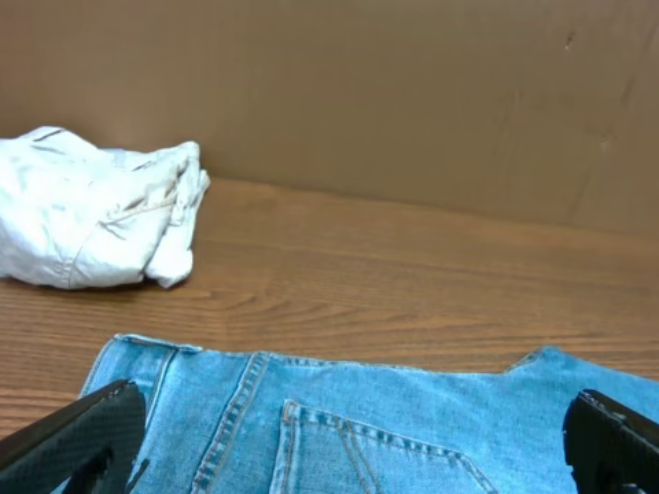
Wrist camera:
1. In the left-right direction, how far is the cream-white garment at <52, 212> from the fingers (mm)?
Left by 250 mm
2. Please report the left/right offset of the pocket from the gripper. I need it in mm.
Left by 9 mm
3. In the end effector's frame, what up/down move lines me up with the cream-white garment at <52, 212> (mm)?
Down by 60 mm
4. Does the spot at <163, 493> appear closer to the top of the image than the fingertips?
No
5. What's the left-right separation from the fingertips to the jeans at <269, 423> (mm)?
Left by 57 mm
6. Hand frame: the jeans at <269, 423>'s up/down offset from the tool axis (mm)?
Down by 152 mm
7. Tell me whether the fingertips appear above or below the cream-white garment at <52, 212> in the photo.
Below
